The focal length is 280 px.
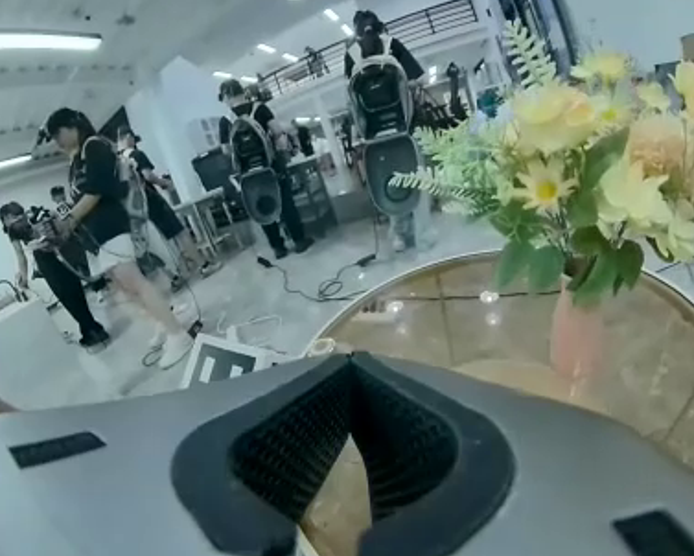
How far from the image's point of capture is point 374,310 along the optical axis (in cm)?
58.6

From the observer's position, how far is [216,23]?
2.073m

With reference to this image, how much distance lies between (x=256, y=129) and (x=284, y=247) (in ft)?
3.590

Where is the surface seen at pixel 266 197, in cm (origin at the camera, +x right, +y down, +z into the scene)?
(-64.6, -61.8, 208.2)

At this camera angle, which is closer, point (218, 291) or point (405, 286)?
point (405, 286)

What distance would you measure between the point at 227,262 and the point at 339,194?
4.500 feet

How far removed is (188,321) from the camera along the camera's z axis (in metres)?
1.793

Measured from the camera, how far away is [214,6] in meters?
1.823

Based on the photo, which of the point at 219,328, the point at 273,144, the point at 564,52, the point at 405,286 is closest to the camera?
the point at 405,286

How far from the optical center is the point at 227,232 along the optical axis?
3141 millimetres

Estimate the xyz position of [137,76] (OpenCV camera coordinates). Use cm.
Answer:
(-282.8, -250.6, 251.4)

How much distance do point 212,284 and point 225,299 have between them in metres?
0.475

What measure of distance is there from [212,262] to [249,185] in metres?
1.128

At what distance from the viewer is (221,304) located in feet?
6.178

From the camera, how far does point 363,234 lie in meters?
2.307

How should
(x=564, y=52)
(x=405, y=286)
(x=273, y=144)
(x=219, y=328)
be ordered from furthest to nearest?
1. (x=564, y=52)
2. (x=273, y=144)
3. (x=219, y=328)
4. (x=405, y=286)

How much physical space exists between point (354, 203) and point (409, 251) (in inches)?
45.56

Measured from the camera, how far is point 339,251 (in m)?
2.137

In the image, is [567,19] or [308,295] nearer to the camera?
[308,295]

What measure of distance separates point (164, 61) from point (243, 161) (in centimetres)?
233.7

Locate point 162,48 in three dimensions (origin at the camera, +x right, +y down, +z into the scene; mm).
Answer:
(-2241, -2596, 2216)

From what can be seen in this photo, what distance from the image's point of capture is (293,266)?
7.083 feet
